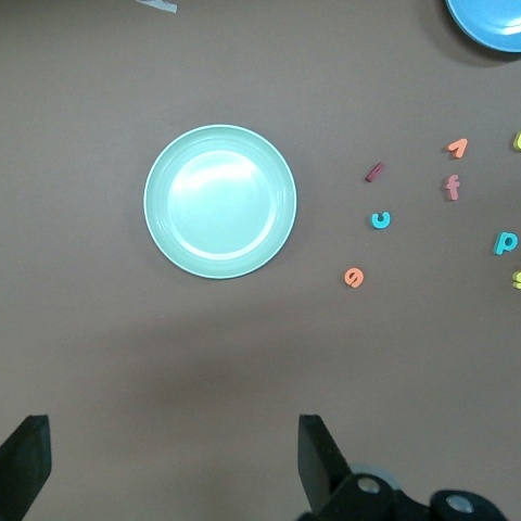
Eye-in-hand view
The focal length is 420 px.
Judging by the image, how wide do you think the green plate @ (219, 201) is? (in mm) No need to be exact.
Answer:
Around 197 mm.
Camera distance of the green plate @ (219, 201)? (in mm) No need to be exact.
Answer:
Around 561 mm.
